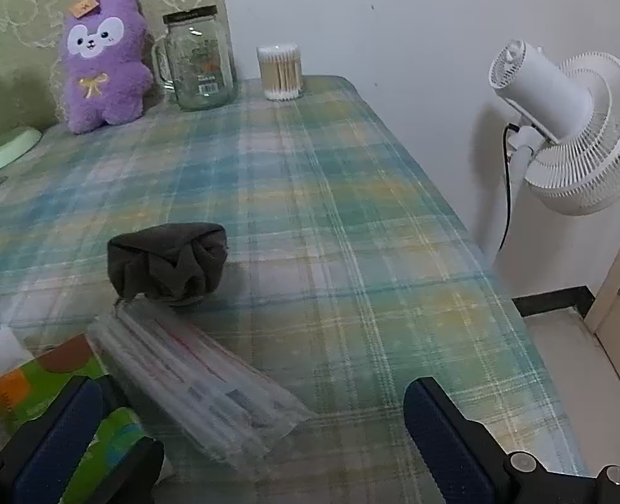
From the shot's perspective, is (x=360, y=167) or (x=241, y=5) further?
(x=241, y=5)

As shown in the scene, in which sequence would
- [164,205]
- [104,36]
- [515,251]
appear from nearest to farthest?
1. [164,205]
2. [104,36]
3. [515,251]

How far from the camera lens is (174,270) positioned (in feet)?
0.526

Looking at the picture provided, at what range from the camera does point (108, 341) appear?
5.91 inches

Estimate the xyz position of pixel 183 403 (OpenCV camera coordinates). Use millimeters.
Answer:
(-47, 58, 133)

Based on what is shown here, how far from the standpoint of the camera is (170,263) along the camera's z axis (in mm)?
159

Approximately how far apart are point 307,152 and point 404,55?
37.0 cm

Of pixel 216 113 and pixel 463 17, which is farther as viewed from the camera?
pixel 463 17

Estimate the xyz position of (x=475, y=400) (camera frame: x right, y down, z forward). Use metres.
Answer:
(0.076, 0.064, 0.150)

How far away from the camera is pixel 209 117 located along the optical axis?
446 mm

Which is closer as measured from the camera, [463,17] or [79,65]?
[79,65]

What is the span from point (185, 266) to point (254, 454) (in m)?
0.084

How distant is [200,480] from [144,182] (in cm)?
27.0

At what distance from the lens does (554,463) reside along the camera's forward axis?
0.121 m

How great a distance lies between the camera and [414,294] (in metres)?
0.202

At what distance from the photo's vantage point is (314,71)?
0.575 meters

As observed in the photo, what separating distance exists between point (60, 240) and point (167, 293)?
0.535 ft

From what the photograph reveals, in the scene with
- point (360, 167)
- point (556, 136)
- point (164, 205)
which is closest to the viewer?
point (164, 205)

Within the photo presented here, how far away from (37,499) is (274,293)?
0.523 feet

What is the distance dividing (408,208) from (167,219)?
17.4 centimetres

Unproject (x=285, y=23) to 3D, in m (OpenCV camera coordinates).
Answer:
(-0.026, -0.353, 0.520)

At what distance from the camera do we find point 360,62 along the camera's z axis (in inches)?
22.54

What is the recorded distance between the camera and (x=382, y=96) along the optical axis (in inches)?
24.16
